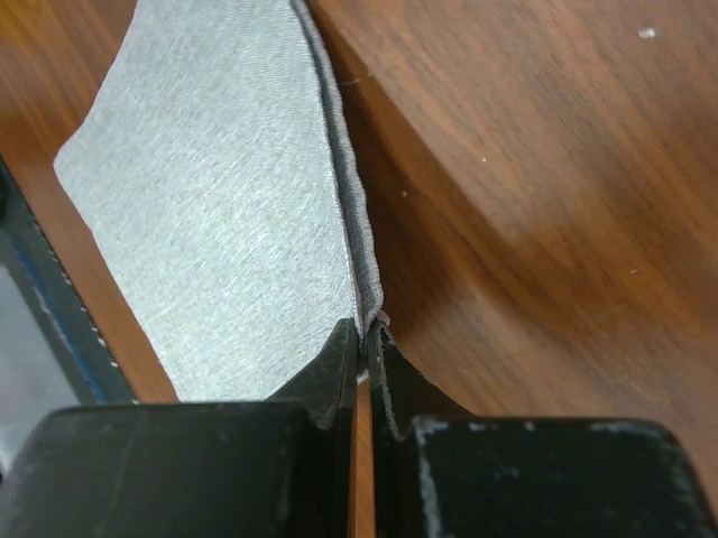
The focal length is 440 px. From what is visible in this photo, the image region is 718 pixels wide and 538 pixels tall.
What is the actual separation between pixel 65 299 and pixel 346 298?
1.180 feet

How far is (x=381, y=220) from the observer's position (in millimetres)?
199

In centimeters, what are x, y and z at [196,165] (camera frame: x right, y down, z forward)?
(-10.0, -6.4, 25.6)

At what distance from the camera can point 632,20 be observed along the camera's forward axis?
0.430 feet

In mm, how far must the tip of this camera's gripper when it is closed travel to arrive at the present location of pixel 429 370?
69

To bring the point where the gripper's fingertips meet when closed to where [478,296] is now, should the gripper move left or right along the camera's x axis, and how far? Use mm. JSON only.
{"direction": "right", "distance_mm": 47}

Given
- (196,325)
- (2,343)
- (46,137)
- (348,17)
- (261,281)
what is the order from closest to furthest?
(348,17)
(261,281)
(196,325)
(46,137)
(2,343)

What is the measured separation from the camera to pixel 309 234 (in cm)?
21.7

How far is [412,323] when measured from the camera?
204mm

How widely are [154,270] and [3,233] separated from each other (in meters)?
0.29

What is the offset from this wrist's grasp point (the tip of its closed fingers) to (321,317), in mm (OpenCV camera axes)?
(-22, 3, 72)

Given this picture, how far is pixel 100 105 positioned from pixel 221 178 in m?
0.13

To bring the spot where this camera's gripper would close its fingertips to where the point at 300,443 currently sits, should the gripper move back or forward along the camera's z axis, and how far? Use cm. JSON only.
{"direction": "back", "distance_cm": 11.0}

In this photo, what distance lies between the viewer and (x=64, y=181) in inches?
13.09

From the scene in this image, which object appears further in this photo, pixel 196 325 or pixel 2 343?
pixel 2 343

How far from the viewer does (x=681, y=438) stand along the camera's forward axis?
0.499 ft

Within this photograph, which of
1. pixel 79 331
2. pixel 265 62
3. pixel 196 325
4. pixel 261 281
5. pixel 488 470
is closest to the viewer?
pixel 488 470

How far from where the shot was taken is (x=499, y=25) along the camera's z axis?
0.498 feet

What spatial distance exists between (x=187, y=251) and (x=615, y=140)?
0.24 metres

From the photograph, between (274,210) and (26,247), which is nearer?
(274,210)

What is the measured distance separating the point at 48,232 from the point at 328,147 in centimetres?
36.2

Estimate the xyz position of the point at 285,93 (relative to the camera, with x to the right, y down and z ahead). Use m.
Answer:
(-0.039, -0.086, 0.207)

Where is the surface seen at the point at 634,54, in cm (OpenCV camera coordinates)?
(8.1, -6.8, 13.3)

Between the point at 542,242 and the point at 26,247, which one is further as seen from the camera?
the point at 26,247

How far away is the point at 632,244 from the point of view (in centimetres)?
14.6

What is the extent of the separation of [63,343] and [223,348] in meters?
0.28

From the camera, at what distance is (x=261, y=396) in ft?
0.87
